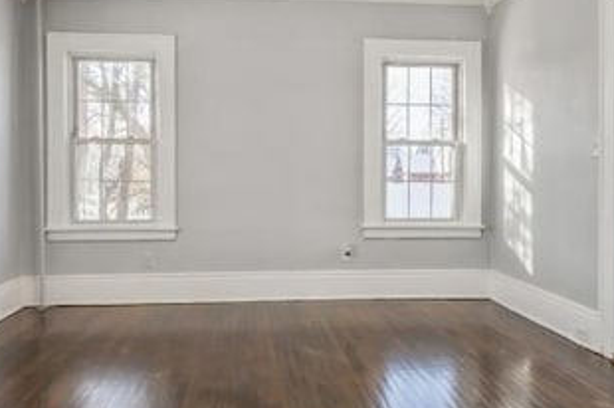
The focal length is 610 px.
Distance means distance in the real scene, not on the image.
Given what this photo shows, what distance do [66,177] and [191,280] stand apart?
1.42 meters

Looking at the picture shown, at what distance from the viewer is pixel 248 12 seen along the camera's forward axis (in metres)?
5.45

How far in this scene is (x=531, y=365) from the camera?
376 centimetres

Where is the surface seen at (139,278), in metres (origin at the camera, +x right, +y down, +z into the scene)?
(-1.49, 0.66, 5.40)

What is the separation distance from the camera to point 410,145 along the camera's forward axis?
225 inches

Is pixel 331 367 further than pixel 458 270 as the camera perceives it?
No

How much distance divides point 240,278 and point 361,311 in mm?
1147

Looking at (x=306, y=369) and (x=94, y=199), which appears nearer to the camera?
(x=306, y=369)

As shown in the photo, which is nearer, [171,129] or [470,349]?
[470,349]

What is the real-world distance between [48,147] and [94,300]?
1.40 metres

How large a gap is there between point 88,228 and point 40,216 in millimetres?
412

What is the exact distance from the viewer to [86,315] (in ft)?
16.2

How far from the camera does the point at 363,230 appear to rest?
18.5 ft

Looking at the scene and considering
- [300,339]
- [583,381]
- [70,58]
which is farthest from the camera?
[70,58]

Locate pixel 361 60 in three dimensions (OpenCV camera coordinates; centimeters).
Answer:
(49, -132, 558)

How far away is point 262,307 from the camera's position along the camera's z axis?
17.2 feet

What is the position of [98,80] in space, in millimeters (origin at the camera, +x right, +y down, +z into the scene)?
(-1869, -1108, 5355)

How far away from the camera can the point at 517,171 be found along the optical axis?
5215mm

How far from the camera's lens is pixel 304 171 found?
18.3ft

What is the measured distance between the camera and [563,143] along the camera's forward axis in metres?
4.49

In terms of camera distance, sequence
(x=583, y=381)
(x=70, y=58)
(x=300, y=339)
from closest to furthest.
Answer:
(x=583, y=381), (x=300, y=339), (x=70, y=58)

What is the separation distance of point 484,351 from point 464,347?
0.45ft

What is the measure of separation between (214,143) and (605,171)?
314 centimetres
